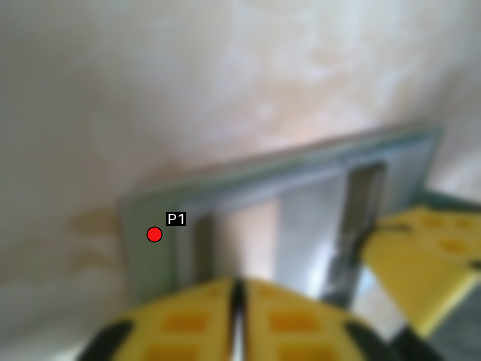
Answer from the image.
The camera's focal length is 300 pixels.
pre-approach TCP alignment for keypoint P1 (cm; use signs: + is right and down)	-2.2, -2.7
